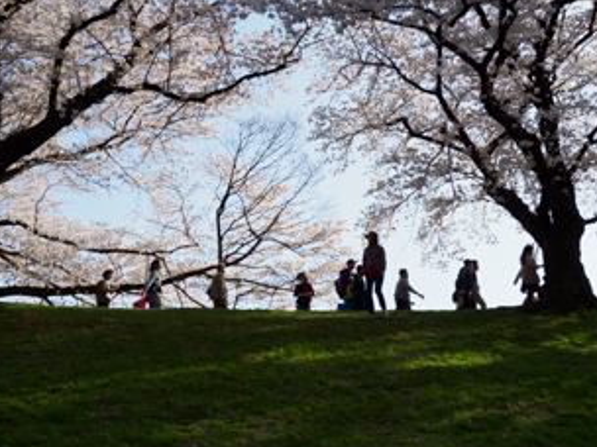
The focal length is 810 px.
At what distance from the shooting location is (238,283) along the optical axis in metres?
29.4

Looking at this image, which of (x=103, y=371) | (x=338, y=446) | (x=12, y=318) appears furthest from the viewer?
(x=12, y=318)

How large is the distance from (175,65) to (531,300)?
9957 millimetres

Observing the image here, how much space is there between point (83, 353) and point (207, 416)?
3.54m

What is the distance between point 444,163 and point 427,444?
10.2 m

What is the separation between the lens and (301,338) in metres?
15.5

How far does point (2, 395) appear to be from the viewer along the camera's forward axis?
38.5 ft

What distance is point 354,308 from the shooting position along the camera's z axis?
19.9 m

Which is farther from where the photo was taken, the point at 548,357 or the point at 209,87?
the point at 209,87

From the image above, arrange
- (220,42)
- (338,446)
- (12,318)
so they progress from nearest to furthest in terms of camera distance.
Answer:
(338,446) < (12,318) < (220,42)

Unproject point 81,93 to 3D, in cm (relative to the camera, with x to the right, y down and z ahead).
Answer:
(-461, -277, 1692)

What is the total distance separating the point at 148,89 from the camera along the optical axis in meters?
17.4

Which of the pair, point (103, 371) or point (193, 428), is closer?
point (193, 428)

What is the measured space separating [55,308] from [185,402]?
6190 millimetres

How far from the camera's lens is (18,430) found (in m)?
10.6

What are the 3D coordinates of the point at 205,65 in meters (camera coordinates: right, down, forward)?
(-2.27, -3.83, 19.43)

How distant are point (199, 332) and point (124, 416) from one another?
455 cm

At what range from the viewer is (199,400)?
12.0 meters

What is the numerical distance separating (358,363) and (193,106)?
9.20 m

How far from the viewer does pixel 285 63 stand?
19009 millimetres

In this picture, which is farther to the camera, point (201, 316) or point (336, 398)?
point (201, 316)

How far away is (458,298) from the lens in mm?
20863

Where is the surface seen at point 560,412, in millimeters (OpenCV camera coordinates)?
(3847, 2779, 12314)
